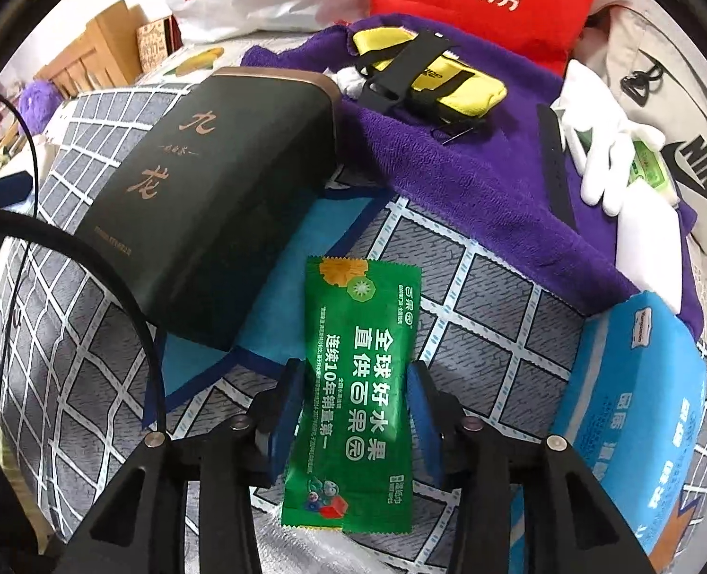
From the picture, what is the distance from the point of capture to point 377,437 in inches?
4.26

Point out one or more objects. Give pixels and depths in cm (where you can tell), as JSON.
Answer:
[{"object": "green wet-wipe packet", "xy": [357, 374], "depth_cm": 11.8}, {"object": "yellow pouch", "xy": [438, 73], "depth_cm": 15.8}, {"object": "white sponge block", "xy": [650, 251]}, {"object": "blue tissue pack", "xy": [634, 406]}, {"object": "purple towel", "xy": [468, 160], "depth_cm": 11.4}]

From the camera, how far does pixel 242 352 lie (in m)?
0.123

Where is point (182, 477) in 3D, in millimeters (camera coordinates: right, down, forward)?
(-51, 56, 61)

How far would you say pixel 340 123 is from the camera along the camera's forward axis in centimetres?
12.2

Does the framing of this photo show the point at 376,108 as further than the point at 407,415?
Yes

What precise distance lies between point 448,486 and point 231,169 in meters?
0.117

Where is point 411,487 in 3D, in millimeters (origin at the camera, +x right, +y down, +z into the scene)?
(24, 83, 99)

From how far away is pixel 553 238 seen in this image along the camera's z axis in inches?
4.25

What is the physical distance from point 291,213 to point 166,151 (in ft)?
0.208

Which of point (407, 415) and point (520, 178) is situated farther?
point (520, 178)

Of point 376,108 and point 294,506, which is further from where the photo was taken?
point 376,108

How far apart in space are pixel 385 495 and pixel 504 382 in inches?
2.95

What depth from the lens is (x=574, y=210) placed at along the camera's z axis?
5.82 inches

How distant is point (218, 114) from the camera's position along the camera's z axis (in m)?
0.094

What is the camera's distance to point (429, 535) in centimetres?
9.3

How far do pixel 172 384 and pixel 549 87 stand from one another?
0.367 meters

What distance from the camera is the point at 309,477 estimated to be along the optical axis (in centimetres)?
10.0
